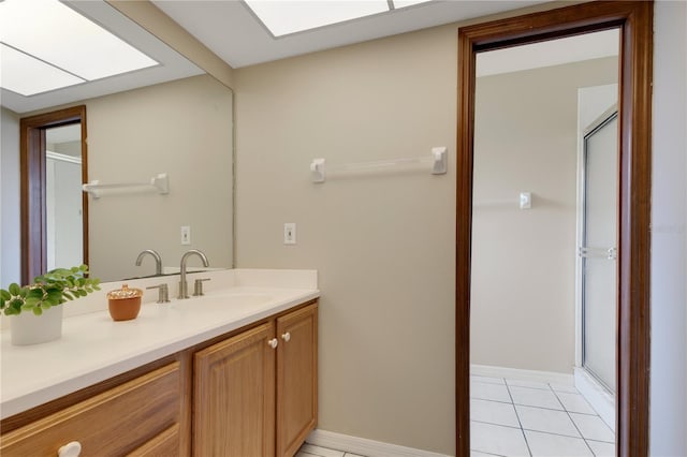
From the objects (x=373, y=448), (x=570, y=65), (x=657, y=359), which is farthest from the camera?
(x=570, y=65)

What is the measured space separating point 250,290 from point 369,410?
0.90 metres

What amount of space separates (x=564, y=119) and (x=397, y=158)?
5.46ft

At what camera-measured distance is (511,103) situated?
2.50 metres

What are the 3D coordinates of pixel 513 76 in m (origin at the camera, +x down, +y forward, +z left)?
(-1.21, 2.51, -1.36)

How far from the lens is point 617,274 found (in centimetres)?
140

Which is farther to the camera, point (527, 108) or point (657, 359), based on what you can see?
point (527, 108)

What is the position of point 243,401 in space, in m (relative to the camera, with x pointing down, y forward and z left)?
(0.62, 1.12, 0.36)

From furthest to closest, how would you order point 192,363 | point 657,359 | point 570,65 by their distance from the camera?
point 570,65, point 657,359, point 192,363

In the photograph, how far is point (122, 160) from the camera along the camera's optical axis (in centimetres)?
135

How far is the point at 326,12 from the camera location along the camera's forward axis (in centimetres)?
148

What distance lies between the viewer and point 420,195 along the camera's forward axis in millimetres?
1582

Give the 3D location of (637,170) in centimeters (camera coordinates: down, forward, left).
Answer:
(-24, 130, -121)

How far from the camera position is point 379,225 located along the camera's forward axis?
1.65 m

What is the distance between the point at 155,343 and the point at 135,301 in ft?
1.31

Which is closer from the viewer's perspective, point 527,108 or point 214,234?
point 214,234

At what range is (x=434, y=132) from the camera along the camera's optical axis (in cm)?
157

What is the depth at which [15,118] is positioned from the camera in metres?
1.01

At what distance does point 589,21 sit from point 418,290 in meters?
1.42

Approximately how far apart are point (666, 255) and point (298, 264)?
5.19ft

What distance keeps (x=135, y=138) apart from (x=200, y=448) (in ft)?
4.19

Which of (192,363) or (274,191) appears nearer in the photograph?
(192,363)

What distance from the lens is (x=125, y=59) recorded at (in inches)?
55.6
